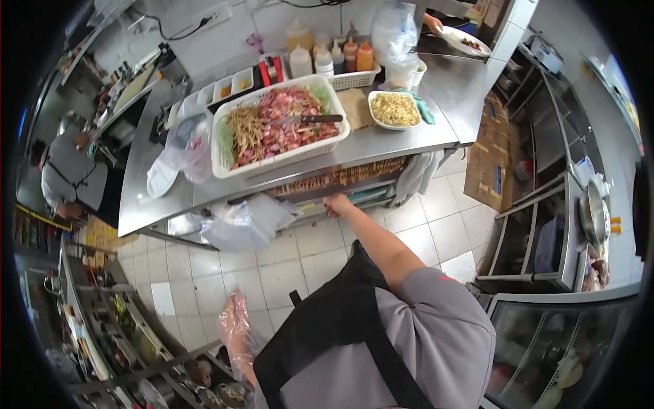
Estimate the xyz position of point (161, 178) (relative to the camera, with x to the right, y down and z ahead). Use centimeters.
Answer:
(-59.6, -10.9, 55.0)

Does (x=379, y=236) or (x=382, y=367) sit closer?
(x=382, y=367)

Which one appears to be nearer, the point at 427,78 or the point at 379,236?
the point at 379,236

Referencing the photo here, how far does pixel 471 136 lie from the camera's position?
1.807ft

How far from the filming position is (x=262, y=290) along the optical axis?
1.23m

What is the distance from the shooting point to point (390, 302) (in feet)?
0.85

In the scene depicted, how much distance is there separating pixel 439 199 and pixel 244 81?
133.0cm

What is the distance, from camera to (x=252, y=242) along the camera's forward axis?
767 mm

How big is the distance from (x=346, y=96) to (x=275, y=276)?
109.6 centimetres

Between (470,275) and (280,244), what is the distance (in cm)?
128.4

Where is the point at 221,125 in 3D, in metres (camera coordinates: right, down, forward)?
(-0.288, -0.223, 0.466)

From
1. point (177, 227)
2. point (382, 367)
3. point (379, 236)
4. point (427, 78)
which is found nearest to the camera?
point (382, 367)

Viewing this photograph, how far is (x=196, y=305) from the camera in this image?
3.992 feet

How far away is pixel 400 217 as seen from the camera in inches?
51.93

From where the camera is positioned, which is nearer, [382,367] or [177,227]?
[382,367]

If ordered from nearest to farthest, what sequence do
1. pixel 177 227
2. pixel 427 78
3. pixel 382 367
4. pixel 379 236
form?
pixel 382 367
pixel 379 236
pixel 427 78
pixel 177 227

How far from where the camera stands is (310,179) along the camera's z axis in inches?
24.72

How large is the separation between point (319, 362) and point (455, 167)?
4.930ft

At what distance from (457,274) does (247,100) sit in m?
1.47

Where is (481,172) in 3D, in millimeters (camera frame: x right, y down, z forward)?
(1137, -280, 1264)

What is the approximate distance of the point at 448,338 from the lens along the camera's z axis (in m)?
0.16

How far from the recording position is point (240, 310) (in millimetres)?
339

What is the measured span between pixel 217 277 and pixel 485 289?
1.81m
